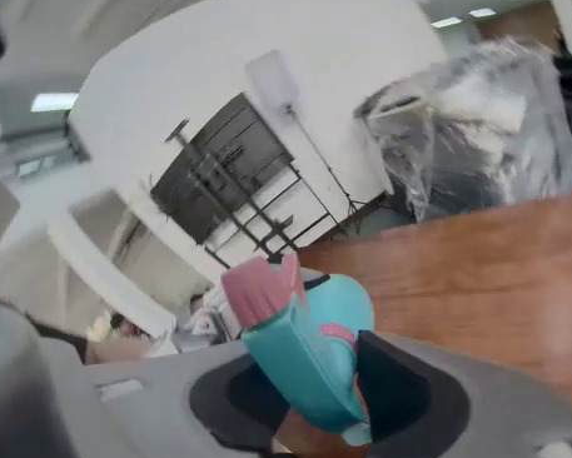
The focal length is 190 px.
<question>How much distance lies between the spot at pixel (227, 148) and the spot at pixel (260, 169), point to point?
[A] 0.31 meters
[B] 0.59 meters</question>
<answer>A</answer>
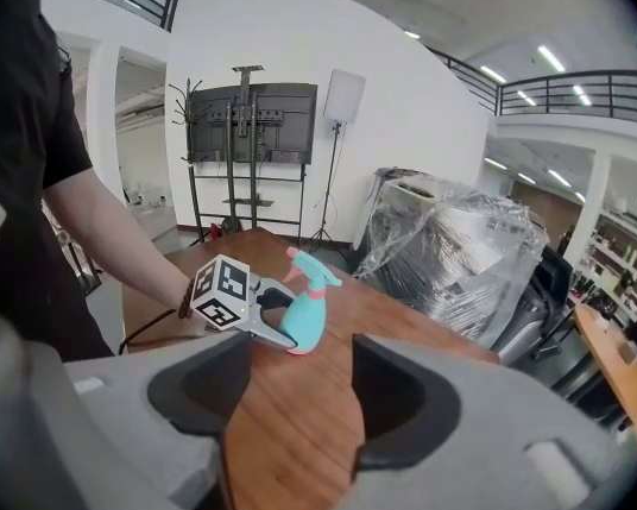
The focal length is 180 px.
<question>How much distance lies between the spot at pixel (206, 249) and the spot at pixel (423, 178), point to point?
[A] 0.94 meters
[B] 0.54 meters
[C] 1.62 meters</question>
<answer>A</answer>
